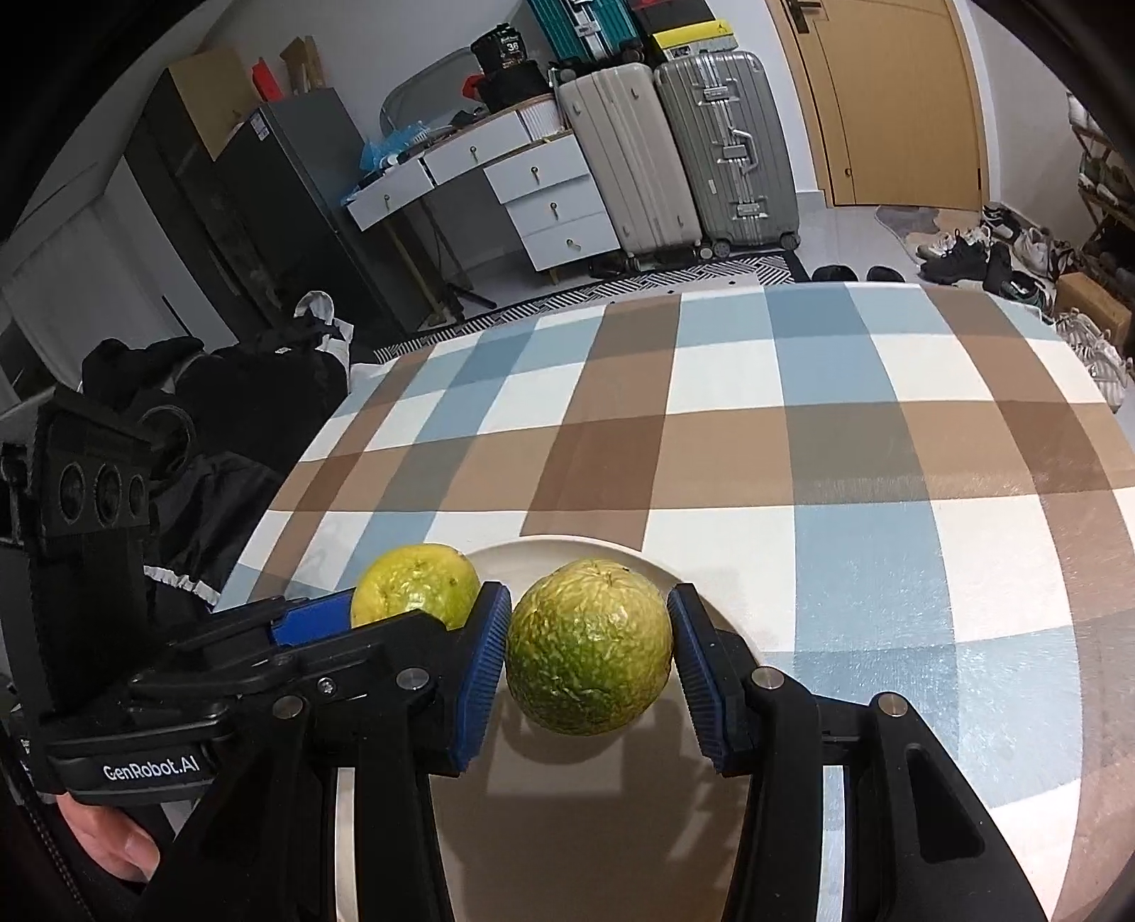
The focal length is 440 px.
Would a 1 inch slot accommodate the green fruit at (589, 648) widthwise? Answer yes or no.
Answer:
No
